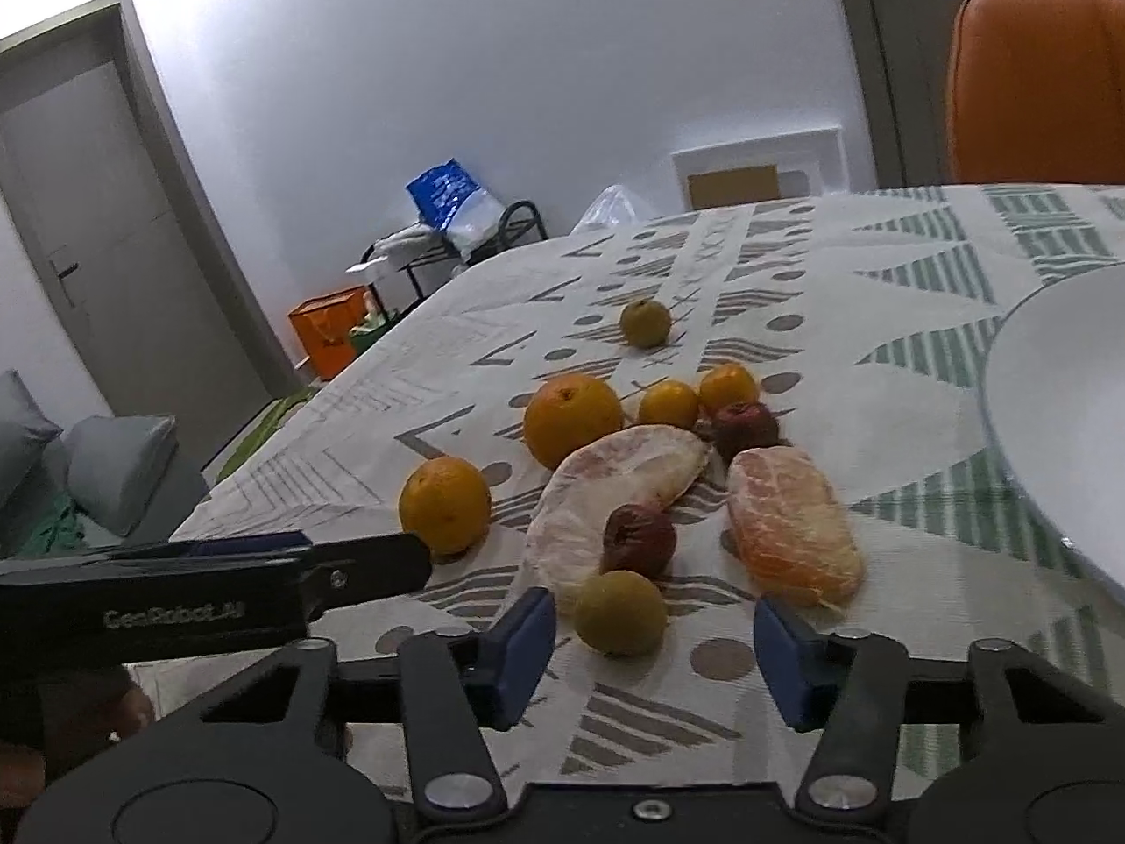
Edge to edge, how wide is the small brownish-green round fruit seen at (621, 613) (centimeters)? 2.7
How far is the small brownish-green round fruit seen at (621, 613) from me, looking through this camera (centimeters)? 18.3
